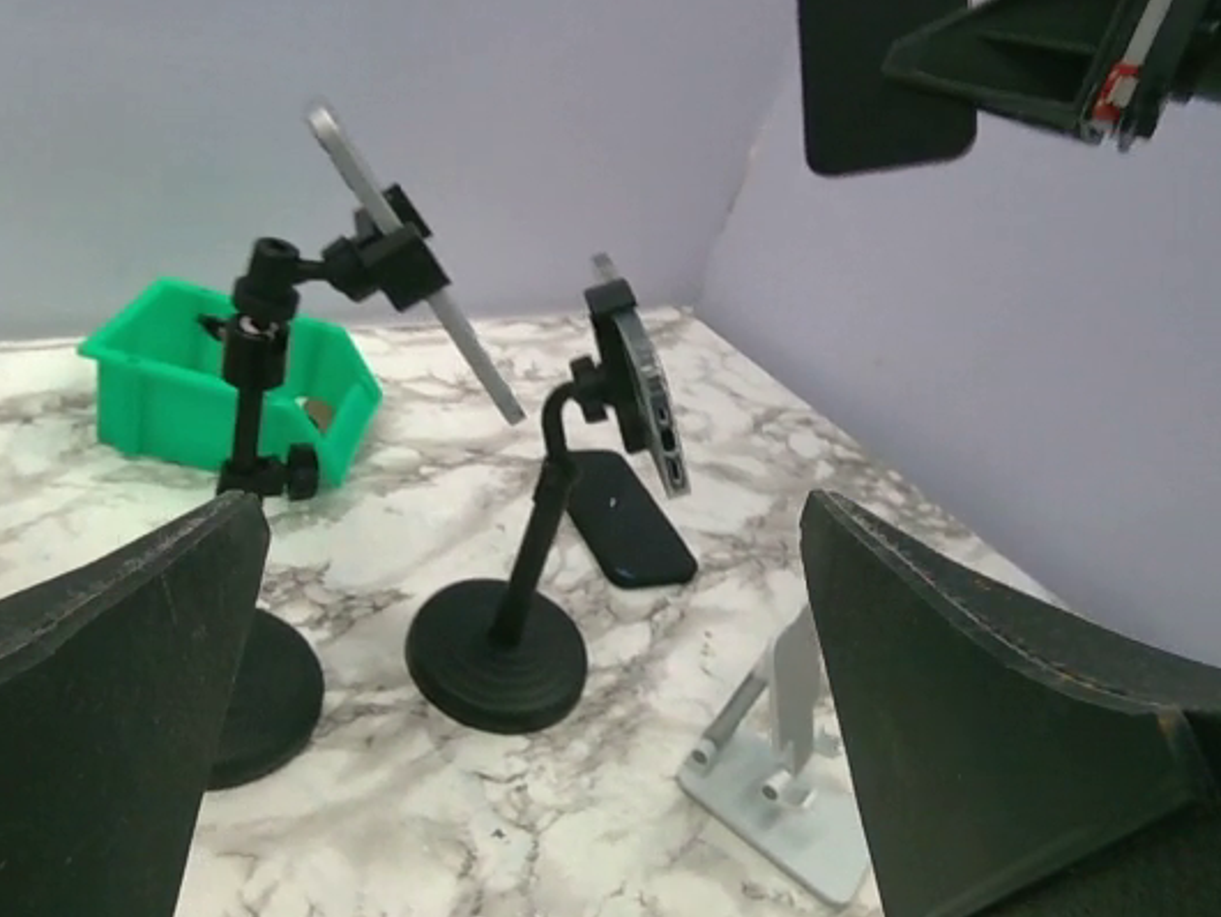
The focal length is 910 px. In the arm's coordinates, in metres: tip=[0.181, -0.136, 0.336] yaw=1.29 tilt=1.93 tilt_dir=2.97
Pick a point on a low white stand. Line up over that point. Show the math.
Low white stand: at (754, 779)
Going straight down, the gripper lands: below the picture
Error right in the picture ≈ 0.207 m
Error up in the picture ≈ 0.235 m
Picture right, in the arm's axes = (cos(yaw), sin(yaw)) = (cos(1.29), sin(1.29)) = (0.277, 0.961)
Picture up, in the arm's axes = (-sin(yaw), cos(yaw)) = (-0.961, 0.277)
Move = error right * picture right + error up * picture up = 0.207 * (0.277, 0.961) + 0.235 * (-0.961, 0.277) = (-0.168, 0.264) m
Target = tip + move = (0.181, -0.136) + (-0.168, 0.264) = (0.013, 0.128) m
Length of the move = sqrt((-0.168)^2 + 0.264^2) = 0.313 m
Lined up before the move (within 0.02 m)? 0.313 >= 0.02, so no
